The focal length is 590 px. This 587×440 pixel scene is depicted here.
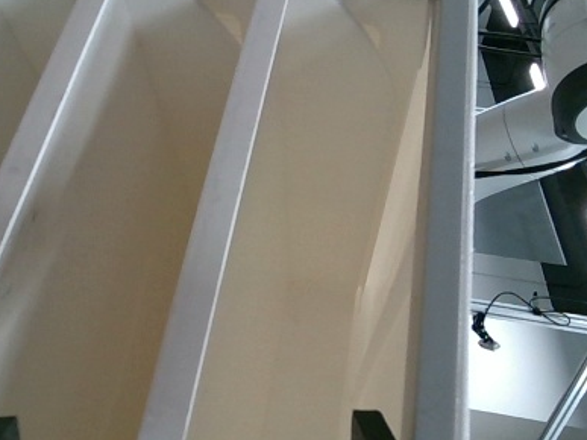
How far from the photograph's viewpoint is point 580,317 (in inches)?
72.65

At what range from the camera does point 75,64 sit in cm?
19.5

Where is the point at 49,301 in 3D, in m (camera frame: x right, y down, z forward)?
(-0.081, 0.027, 0.189)

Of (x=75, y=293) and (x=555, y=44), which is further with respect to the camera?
(x=555, y=44)

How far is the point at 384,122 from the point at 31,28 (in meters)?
0.173

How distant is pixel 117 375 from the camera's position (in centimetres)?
23.3

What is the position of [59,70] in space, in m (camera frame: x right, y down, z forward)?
(-0.080, -0.052, 0.193)

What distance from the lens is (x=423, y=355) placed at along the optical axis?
0.495 ft

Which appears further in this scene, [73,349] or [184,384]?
[73,349]

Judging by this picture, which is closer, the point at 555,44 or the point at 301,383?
the point at 301,383

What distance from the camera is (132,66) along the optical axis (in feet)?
0.770

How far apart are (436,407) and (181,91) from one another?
180 millimetres

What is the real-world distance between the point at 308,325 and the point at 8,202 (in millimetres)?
340

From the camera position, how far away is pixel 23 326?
177mm

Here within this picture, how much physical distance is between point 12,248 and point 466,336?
129 millimetres

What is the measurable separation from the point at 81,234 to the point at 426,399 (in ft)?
0.423

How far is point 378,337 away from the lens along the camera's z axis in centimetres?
20.1

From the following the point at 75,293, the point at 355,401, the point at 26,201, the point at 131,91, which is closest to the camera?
the point at 26,201

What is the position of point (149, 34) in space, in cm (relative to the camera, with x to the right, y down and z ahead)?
(-6.0, -7.8, 23.8)

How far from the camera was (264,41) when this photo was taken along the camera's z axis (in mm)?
204

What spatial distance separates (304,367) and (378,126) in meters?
0.243

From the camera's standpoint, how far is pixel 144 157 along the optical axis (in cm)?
25.2

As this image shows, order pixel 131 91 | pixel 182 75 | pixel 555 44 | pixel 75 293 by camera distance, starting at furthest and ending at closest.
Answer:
pixel 555 44 → pixel 182 75 → pixel 131 91 → pixel 75 293
